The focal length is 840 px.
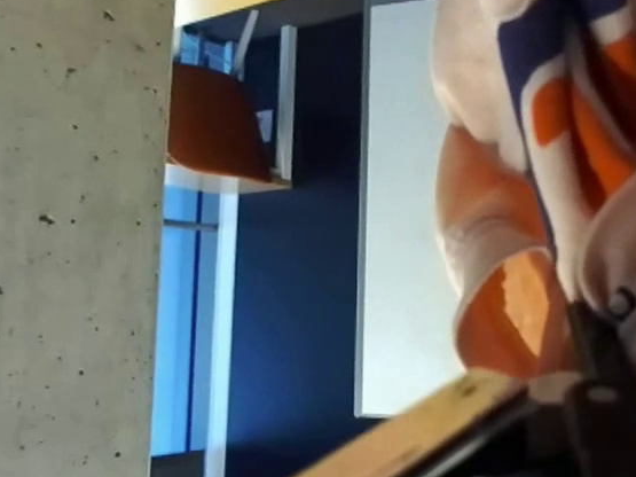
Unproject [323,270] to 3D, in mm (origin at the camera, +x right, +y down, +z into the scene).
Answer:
(34, 145, 3915)

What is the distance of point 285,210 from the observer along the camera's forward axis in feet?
13.471

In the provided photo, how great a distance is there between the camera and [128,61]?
945mm

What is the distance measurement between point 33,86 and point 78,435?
13.75 inches

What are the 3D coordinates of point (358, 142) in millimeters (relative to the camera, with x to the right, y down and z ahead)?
(186, -428, 3804)

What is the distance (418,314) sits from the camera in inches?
137.45

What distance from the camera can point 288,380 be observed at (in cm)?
404.7

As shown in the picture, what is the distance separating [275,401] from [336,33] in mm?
1746

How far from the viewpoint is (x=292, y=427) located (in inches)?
158.13

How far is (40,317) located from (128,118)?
223 millimetres

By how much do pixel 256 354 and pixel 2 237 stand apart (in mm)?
3396

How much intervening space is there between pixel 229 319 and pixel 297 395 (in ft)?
1.898

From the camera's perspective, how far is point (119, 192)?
0.937 meters

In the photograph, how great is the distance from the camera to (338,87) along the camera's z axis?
153.49 inches

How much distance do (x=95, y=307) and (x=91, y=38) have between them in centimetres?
27.3

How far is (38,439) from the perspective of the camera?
0.888m

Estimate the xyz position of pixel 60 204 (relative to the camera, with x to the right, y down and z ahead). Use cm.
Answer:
(-24.7, -3.3, 89.4)

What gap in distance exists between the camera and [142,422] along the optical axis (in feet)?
3.159
